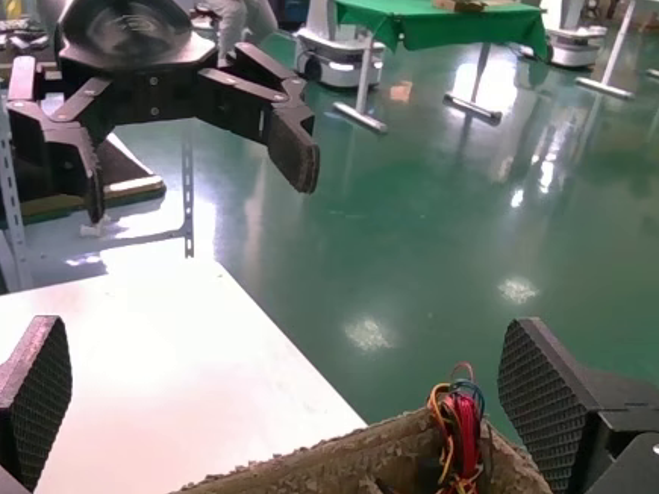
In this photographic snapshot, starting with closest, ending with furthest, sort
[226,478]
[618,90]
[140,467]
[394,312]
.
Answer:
[226,478] → [140,467] → [394,312] → [618,90]

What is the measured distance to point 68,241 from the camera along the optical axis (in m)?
1.70

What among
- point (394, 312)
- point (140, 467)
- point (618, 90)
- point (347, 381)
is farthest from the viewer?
point (618, 90)

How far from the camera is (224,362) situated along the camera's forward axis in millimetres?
953

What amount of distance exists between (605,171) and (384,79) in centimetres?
190.7

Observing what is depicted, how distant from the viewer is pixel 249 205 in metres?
3.05

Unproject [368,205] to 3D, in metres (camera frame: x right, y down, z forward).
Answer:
(0.171, -0.190, 3.183)

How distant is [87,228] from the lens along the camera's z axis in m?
1.73

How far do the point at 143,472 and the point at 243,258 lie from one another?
6.165 feet

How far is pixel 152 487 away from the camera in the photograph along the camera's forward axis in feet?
2.40

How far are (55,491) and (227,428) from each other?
9.03 inches

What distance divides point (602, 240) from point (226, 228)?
5.476ft

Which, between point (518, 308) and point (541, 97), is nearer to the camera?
point (518, 308)

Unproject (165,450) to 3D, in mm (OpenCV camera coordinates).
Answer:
(-204, 253, 787)

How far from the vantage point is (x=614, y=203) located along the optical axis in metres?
3.50

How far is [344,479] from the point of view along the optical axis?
1.514ft

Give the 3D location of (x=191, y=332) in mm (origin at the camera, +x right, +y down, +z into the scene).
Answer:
(-216, 133, 1004)

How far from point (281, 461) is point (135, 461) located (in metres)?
0.40

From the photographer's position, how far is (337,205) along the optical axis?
10.330 ft

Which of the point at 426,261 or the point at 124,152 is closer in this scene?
the point at 124,152

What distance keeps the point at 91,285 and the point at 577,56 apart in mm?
6317

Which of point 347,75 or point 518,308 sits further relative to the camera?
point 347,75

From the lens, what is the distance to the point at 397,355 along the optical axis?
2191mm
